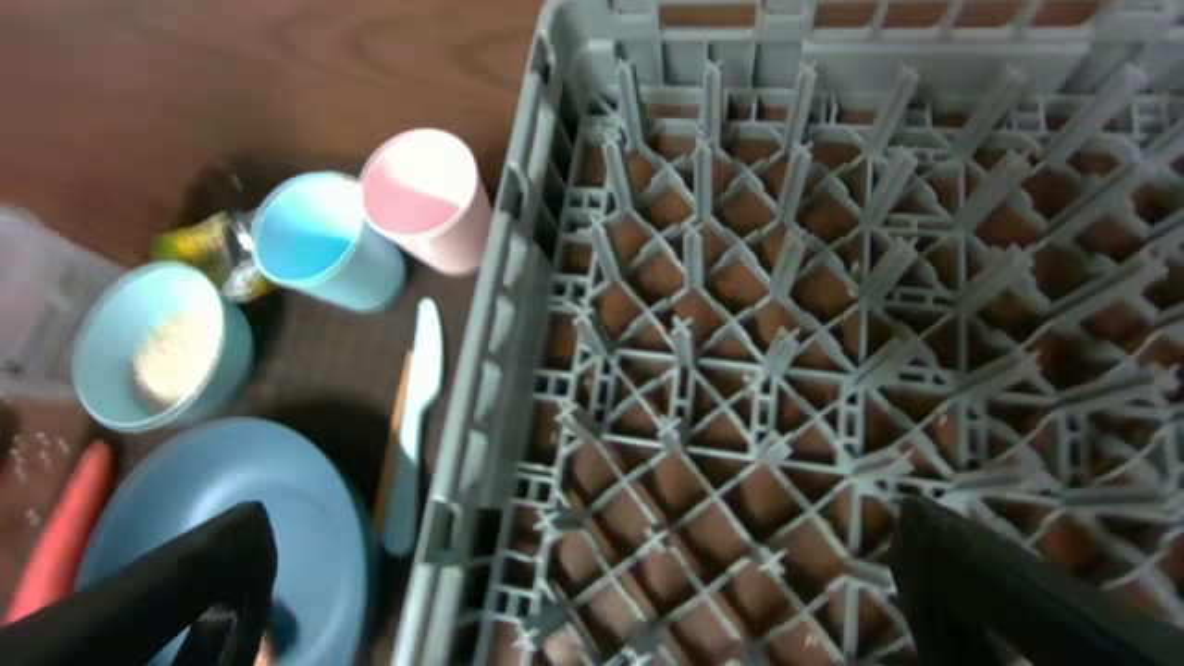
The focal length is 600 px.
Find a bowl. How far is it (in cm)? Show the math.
Location: (167, 289)
Edge pixels: (94, 418), (219, 294)
Size in the image = √((219 - 94)² + (418 - 294)²) = 176 px
Actual size ≈ 11.7 cm
Distance = focal length × actual size / size in the image = 600 × 11.7 / 176 = 39.9 cm
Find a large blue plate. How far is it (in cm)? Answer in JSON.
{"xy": [235, 461], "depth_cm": 40.2}
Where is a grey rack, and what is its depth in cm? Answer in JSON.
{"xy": [827, 304], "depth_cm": 38.1}
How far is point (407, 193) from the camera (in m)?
0.388
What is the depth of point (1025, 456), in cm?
32.2
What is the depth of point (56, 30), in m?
0.613
